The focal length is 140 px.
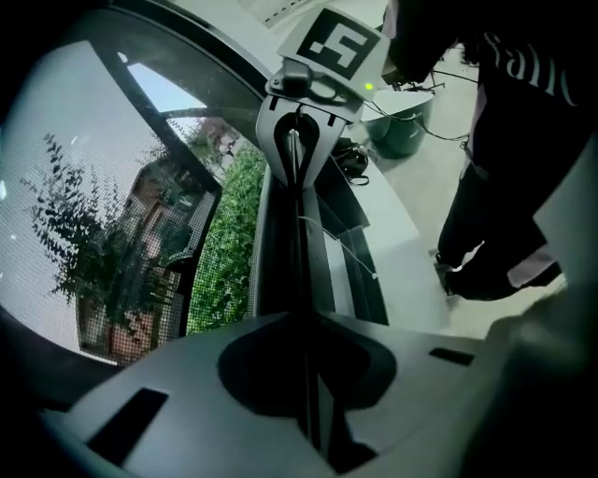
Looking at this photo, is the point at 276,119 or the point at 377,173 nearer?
the point at 276,119

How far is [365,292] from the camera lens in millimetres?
689

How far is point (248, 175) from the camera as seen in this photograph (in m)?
0.720

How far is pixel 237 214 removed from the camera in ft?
1.867

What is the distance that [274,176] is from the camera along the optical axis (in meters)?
0.173

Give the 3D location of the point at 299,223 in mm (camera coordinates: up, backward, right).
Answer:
(17, -148, -3)

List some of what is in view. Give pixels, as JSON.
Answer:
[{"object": "thin bar", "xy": [300, 233]}]

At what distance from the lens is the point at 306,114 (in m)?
0.121

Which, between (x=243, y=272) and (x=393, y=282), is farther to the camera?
(x=393, y=282)

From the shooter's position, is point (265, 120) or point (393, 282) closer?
point (265, 120)

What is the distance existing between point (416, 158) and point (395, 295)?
1480mm

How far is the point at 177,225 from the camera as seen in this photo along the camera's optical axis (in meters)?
0.310

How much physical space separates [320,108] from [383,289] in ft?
2.527

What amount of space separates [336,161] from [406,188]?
32.20 inches

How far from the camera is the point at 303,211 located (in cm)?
15.6

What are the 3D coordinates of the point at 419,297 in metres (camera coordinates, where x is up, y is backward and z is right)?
(-0.278, -0.537, 0.562)

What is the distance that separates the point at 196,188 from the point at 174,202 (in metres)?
0.098

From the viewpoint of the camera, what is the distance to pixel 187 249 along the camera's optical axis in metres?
0.321
